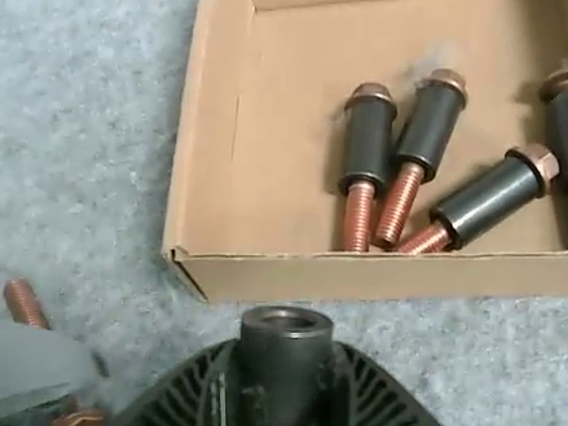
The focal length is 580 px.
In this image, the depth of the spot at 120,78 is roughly 0.28 m.
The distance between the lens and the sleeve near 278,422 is 0.11 m.
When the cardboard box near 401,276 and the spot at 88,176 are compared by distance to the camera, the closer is the cardboard box near 401,276.
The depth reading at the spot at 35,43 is 0.31 m.
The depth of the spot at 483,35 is 0.26 m.
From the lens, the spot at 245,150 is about 0.24 m away.
